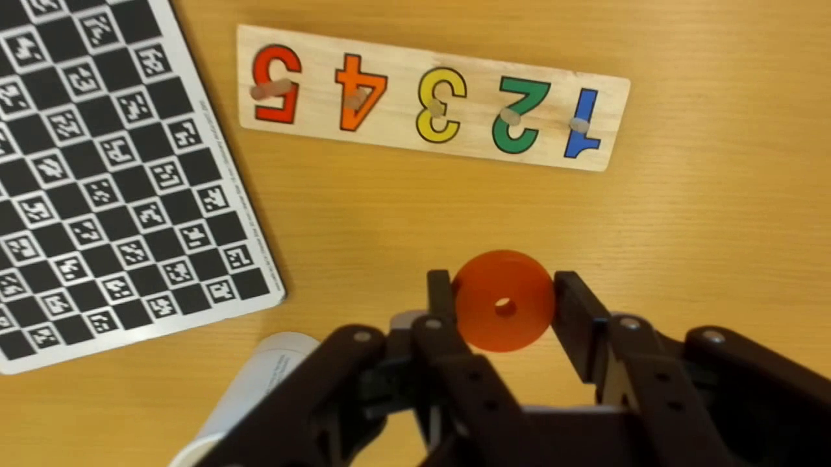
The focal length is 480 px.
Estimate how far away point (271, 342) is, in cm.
32.3
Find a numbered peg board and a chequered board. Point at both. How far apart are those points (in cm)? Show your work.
Numbered peg board: pixel (395, 84), depth ≈ 26.1 cm
Chequered board: pixel (117, 194), depth ≈ 28.1 cm
Gap in the image plane ≈ 17.5 cm
Depth gap = 28.1 - 26.1 = 2.0 cm
Total distance = sqrt(gap in the image plane^2 + depth gap^2) = sqrt(17.5^2 + 2.0^2) = 17.6 cm
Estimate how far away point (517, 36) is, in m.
0.26
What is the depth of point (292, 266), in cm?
31.6
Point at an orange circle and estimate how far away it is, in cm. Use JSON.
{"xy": [501, 275], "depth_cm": 15.8}
